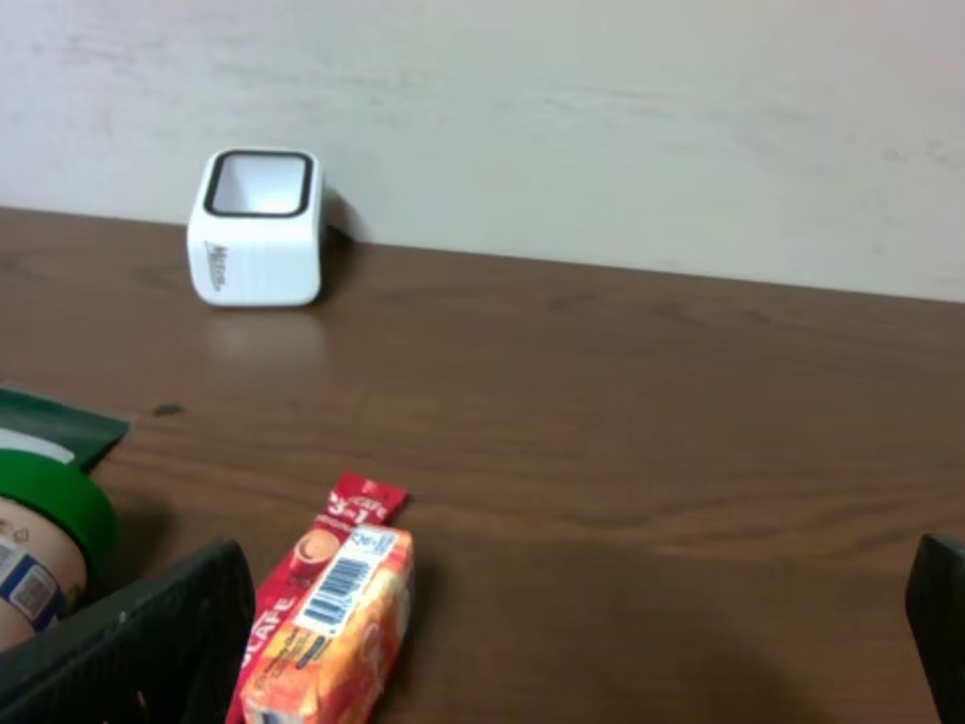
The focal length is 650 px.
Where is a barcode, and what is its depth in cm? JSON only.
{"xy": [328, 606], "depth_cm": 20.8}
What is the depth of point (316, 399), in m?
0.39
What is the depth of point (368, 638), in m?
0.21
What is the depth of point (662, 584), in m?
0.29
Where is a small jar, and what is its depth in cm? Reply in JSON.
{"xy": [25, 519], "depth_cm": 22.3}
